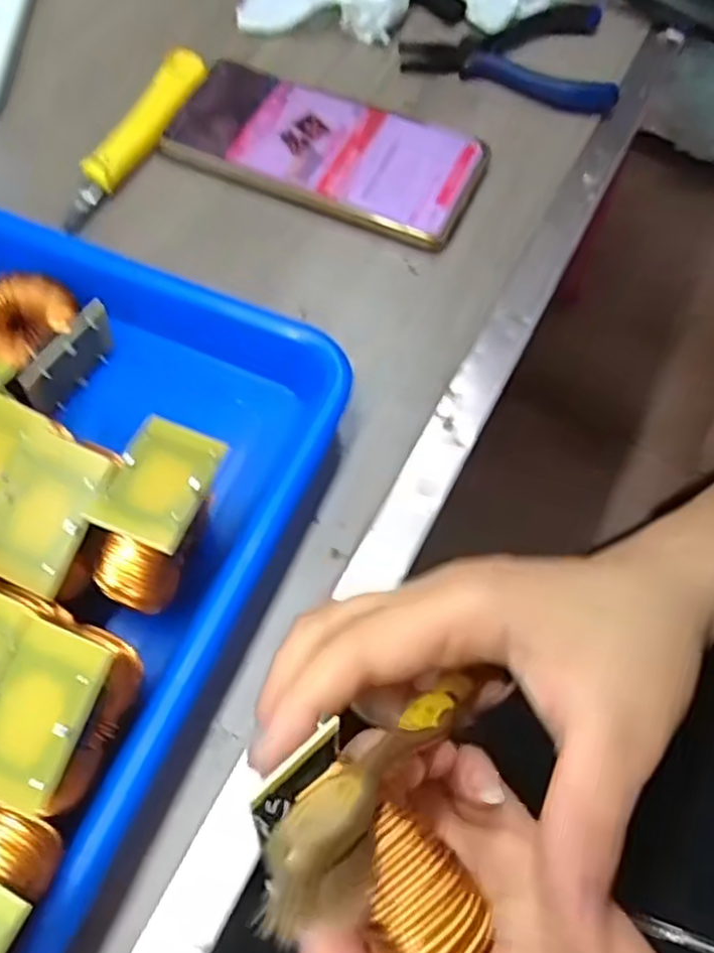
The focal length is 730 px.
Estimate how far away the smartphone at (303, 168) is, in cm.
38.9
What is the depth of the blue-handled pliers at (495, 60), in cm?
42.3
